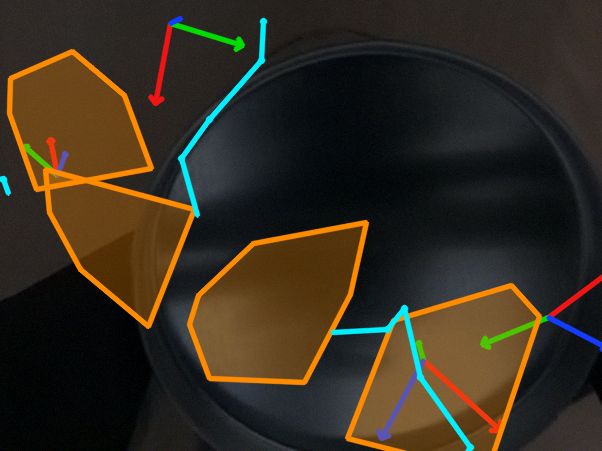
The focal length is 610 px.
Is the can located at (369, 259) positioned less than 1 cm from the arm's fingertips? No
